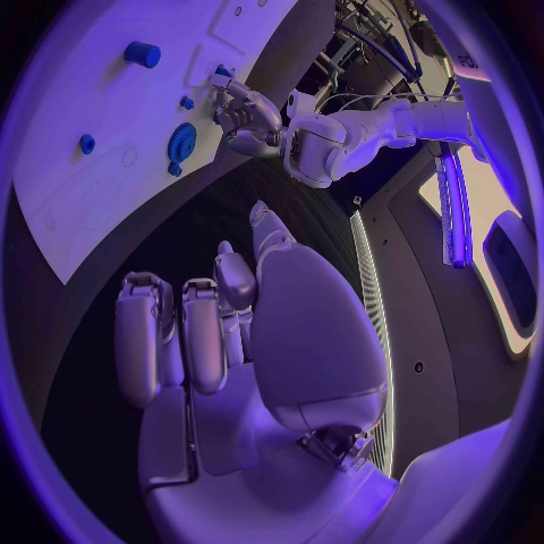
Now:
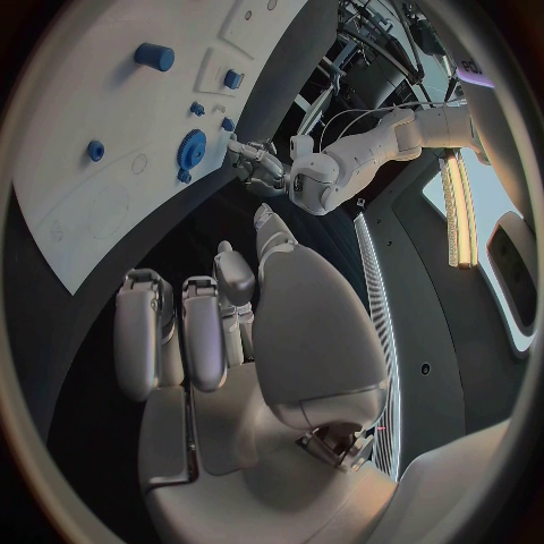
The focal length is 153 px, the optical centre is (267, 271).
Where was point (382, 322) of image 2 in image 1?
[377, 320]
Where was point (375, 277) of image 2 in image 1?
[370, 276]
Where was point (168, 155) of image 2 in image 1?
[158, 148]
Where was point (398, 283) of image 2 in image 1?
[393, 282]
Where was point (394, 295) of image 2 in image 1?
[389, 292]
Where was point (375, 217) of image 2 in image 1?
[371, 215]
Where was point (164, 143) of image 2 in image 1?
[154, 136]
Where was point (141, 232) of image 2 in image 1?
[132, 224]
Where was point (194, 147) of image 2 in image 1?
[184, 141]
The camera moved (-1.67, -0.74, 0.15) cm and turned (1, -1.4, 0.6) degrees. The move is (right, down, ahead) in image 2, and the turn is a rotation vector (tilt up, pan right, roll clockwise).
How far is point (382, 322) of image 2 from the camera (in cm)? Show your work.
Same point in image 1: (377, 320)
Lens distortion: too large to triangulate
Estimated depth ≈ 132.2 cm
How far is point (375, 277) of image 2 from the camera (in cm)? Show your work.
Same point in image 1: (370, 276)
Lens distortion: too large to triangulate
Estimated depth ≈ 170.2 cm
